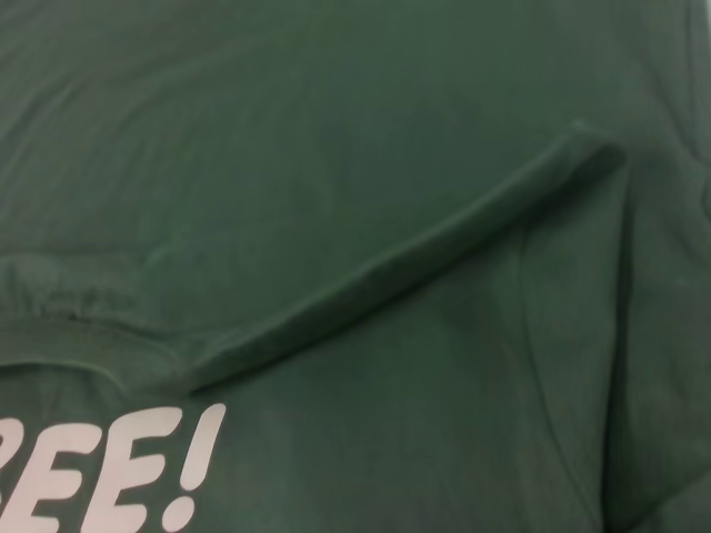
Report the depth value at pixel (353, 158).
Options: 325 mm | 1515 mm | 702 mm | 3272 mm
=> 325 mm
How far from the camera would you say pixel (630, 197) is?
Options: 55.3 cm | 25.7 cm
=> 25.7 cm
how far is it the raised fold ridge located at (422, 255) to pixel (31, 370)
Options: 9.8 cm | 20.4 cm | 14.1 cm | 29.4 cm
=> 20.4 cm
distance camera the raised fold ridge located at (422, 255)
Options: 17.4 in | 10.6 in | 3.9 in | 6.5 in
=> 10.6 in
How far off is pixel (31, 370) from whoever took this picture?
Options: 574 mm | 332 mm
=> 332 mm
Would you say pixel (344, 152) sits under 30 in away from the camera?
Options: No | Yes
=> Yes
